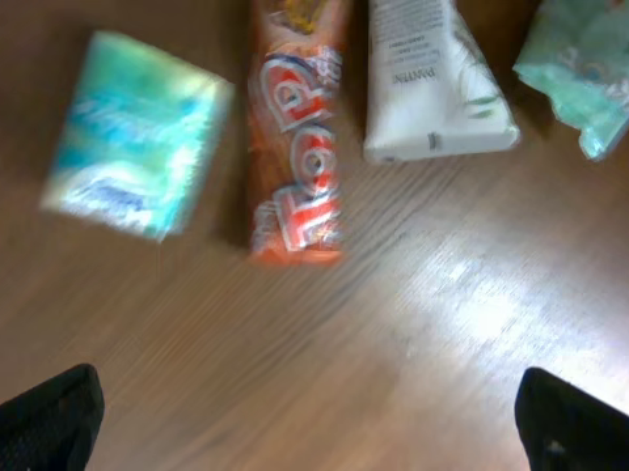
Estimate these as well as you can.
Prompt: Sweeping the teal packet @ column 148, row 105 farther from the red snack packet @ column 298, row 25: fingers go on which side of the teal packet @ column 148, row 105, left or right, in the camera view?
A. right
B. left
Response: A

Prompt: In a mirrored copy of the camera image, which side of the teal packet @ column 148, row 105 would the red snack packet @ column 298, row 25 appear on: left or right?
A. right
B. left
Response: B

